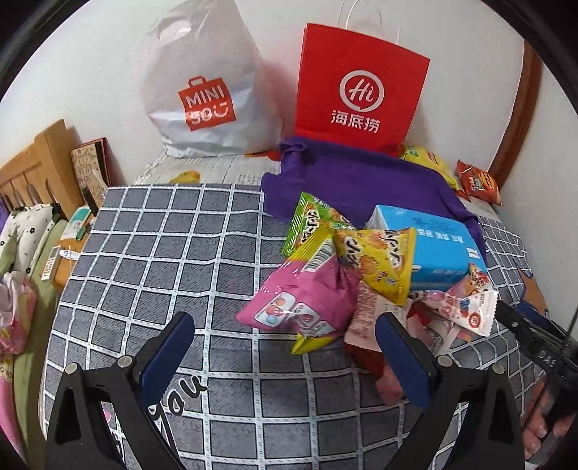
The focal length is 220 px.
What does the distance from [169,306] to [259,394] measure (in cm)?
11.8

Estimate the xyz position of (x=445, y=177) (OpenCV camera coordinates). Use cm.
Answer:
(38.9, -17.9, 41.3)

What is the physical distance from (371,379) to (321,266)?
11.2cm

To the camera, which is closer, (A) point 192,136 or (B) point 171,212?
(B) point 171,212

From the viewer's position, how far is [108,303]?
0.175m

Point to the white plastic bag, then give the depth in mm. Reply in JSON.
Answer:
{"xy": [202, 90], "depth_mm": 277}

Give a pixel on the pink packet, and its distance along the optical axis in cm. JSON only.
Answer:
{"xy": [307, 300], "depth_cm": 14.9}

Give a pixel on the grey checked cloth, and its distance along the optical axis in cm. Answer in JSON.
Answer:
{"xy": [173, 253], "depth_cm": 23.1}

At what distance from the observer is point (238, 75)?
0.849 feet

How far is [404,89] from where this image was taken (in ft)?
0.927

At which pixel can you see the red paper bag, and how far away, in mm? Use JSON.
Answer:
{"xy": [361, 87], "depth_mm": 301}

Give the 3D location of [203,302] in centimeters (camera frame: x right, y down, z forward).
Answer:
(-7.7, 4.8, 19.8)

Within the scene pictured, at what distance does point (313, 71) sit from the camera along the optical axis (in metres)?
0.290

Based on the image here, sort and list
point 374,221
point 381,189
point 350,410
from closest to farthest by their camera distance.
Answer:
point 350,410, point 374,221, point 381,189

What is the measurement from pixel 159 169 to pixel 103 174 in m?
0.380

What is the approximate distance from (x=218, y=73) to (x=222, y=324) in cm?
35.1

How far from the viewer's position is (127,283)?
0.197 m

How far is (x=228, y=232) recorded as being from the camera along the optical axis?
0.255 metres

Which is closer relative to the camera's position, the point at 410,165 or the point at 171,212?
the point at 171,212

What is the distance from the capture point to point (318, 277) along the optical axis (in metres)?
0.159

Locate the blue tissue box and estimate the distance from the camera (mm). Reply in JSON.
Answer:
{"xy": [430, 246], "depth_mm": 200}

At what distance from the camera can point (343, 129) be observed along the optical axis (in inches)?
14.73
